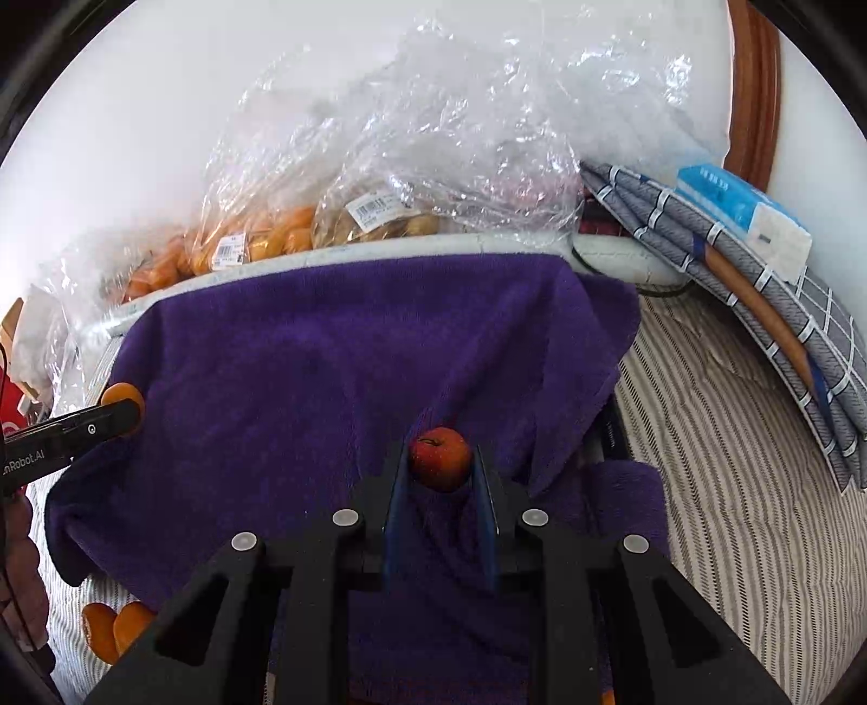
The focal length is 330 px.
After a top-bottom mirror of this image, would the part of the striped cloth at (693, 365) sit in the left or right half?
Right

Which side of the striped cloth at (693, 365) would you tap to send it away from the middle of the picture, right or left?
Left

